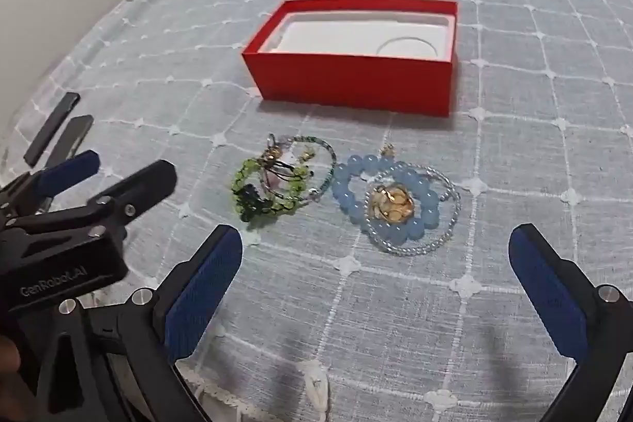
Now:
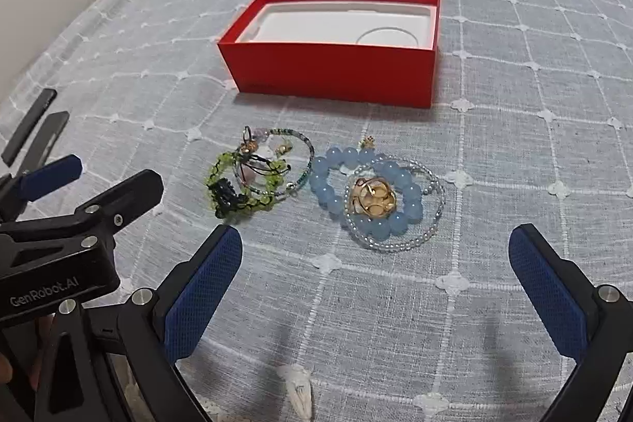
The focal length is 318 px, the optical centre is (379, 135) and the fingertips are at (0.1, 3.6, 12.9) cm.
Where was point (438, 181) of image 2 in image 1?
[454, 188]
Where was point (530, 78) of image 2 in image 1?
[546, 86]
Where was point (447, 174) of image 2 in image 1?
[463, 181]
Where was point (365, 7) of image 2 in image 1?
[385, 17]
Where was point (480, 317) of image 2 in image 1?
[490, 319]
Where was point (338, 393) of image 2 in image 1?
[353, 388]
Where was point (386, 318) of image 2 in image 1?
[401, 318]
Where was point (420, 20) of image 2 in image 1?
[439, 30]
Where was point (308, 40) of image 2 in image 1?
[330, 49]
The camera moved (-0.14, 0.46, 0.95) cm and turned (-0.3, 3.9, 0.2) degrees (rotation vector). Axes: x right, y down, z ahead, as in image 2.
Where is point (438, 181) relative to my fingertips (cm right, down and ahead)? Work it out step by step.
In image 1: (454, 188)
Lens distortion: small
Corrected for the turn = (454, 188) rotated by (0.3, -3.9, -0.2) degrees = (432, 185)
Shift in x = 432 − 438 = -6 px, too small to triangulate
Depth ≈ 20.3 cm
Right of the camera = (x − centre x) × depth / focal length = (438 − 379) × 20.3 / 318 = 3.8 cm
Down from the camera = (y − centre y) × depth / focal length = (181 − 135) × 20.3 / 318 = 2.9 cm
Offset = (right, down, depth) − fingertips = (3.8, 2.9, 20.3) − (0.1, 3.6, 12.9) = (3.7, -0.7, 7.4) cm
Would closing now pinch that exact spot? no
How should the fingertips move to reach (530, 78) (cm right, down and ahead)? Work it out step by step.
In image 1: (546, 86)
Lens distortion: too large to triangulate
Depth ≈ 26.6 cm
Right of the camera ≈ 13.9 cm
Down from the camera ≈ -5.2 cm
Offset = (right, down, depth) − fingertips = (13.9, -5.2, 26.6) − (0.1, 3.6, 12.9) = (13.8, -8.8, 13.7) cm
Would closing now pinch that exact spot? no
